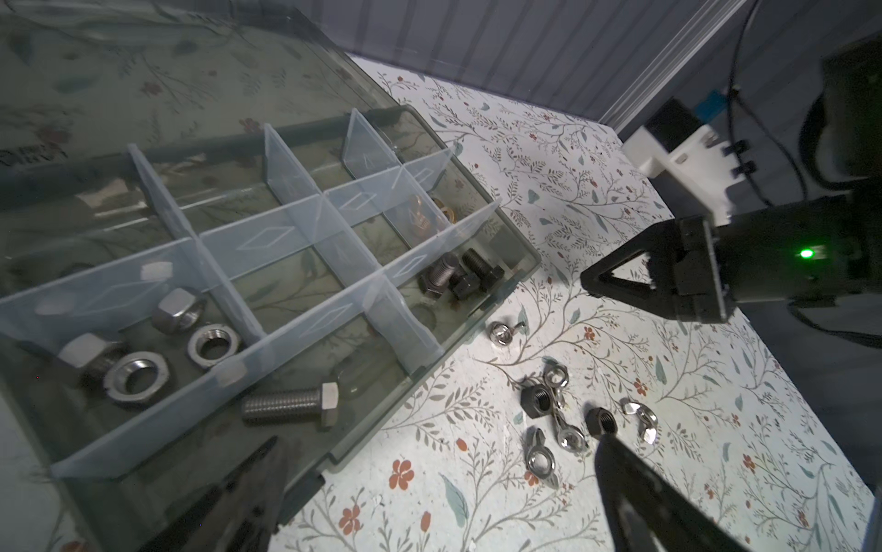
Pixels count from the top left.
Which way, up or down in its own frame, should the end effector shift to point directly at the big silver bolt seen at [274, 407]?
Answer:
down
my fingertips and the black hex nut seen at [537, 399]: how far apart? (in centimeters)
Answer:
19.2cm
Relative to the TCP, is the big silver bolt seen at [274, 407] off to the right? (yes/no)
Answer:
no
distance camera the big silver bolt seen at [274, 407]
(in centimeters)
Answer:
16.9cm
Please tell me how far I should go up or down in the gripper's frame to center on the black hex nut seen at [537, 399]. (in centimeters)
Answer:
11.8cm down
